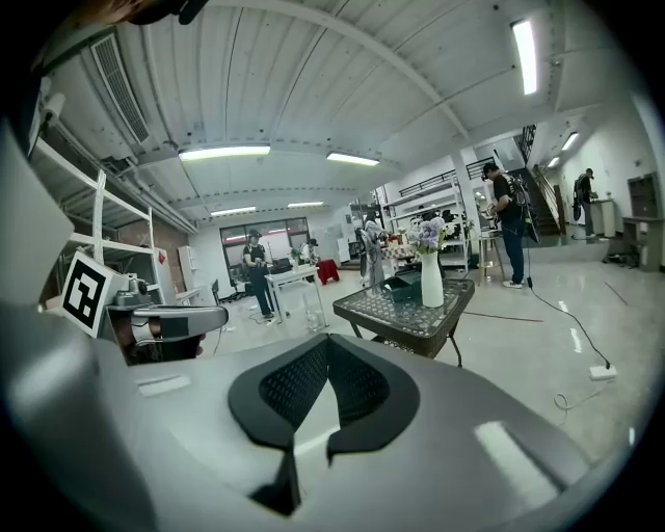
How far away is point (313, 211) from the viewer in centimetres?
596.1

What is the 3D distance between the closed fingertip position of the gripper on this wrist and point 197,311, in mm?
139

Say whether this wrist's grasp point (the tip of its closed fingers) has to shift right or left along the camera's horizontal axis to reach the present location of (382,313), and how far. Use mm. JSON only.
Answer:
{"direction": "right", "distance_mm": 241}

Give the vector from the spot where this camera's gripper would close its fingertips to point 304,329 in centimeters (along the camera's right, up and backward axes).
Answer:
(-36.3, -88.5, -187.5)

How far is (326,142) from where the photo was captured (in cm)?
243.0

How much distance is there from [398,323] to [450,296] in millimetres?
322

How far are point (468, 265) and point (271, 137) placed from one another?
4.391 m

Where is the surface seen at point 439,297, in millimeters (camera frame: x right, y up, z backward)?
(448, -159, -577)

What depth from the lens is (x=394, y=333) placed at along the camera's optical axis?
21.22 inches

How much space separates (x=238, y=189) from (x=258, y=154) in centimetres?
142.6

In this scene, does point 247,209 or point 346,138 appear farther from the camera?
point 247,209

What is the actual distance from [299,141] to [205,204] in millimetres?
2785

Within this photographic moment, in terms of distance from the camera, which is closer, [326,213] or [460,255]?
[460,255]

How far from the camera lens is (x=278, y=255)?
5720 millimetres

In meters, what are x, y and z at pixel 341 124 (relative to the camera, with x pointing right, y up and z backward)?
(0.136, 2.126, -1.999)

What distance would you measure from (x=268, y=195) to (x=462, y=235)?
15.416ft

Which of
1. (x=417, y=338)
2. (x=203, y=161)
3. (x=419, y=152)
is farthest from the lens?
(x=419, y=152)

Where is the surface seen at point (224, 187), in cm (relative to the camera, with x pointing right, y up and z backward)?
(-246.6, 166.2, -299.6)

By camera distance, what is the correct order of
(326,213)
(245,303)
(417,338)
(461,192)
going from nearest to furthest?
(417,338) < (461,192) < (245,303) < (326,213)

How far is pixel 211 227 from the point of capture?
468.8cm

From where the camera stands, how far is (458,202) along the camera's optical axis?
2512 millimetres

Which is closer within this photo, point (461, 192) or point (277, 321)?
point (277, 321)

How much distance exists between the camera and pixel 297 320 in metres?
2.332

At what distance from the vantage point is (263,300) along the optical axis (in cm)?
256.9

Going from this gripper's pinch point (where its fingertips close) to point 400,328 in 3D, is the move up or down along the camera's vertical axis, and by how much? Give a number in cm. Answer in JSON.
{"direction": "down", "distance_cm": 20.0}

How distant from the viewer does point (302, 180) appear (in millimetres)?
3793

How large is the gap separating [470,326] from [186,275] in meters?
5.630
